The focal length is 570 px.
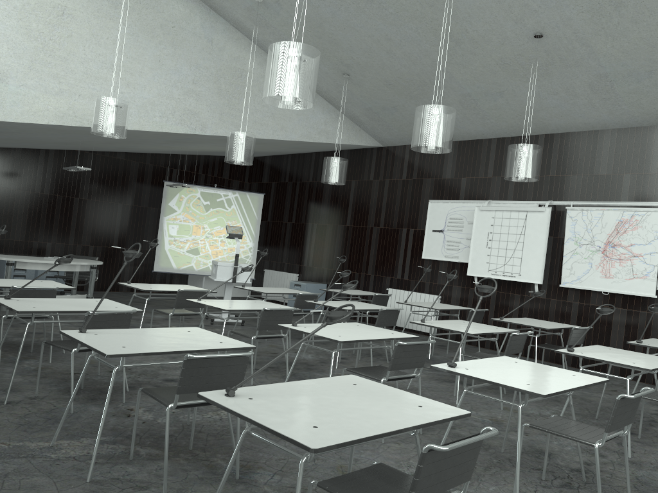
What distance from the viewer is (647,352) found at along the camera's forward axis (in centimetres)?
560

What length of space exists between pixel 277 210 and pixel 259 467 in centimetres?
949

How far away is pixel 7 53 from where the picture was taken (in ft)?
20.3

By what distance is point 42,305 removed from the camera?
4153 mm

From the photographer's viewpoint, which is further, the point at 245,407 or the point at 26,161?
the point at 26,161

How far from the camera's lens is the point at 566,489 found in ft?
11.1

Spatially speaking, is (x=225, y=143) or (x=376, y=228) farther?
(x=376, y=228)

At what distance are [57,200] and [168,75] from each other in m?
4.33

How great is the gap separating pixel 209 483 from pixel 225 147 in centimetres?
797

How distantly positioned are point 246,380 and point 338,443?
0.58m

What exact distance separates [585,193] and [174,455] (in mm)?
6573

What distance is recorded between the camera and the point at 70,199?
417 inches

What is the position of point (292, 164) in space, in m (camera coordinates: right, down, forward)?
(-0.80, -1.77, 12.32)

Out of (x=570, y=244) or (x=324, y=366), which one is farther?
(x=570, y=244)

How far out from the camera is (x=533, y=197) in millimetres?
8321

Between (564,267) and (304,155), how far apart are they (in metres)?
6.09

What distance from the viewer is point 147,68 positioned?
729cm

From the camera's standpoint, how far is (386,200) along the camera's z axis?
33.8ft

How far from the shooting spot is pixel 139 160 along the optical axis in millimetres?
11467

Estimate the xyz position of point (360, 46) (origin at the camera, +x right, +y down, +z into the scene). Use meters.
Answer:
(0.42, -2.69, 7.65)

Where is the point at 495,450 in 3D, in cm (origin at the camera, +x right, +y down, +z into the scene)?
(116, 142, 397)

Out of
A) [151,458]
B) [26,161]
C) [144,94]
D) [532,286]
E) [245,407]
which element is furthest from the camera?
[26,161]

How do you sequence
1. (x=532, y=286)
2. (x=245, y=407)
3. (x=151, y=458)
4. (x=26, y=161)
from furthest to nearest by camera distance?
1. (x=26, y=161)
2. (x=532, y=286)
3. (x=151, y=458)
4. (x=245, y=407)
